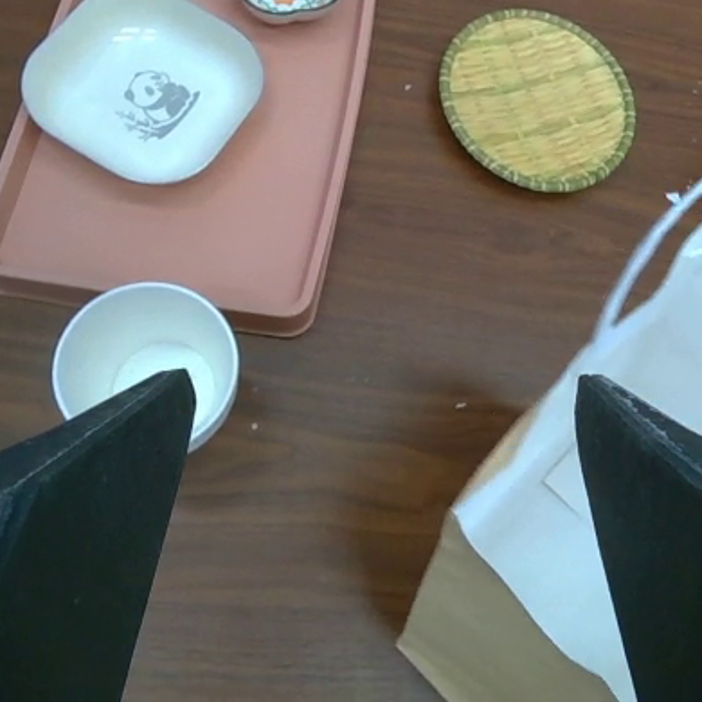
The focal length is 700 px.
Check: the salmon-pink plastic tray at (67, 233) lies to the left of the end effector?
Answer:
Yes
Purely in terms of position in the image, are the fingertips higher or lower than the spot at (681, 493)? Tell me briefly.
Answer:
In the image, the fingertips appear higher than the spot at (681, 493).
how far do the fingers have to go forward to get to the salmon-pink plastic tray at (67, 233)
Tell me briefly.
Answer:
Close to 0.266 m.
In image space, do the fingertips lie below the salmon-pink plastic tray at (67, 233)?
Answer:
Yes.
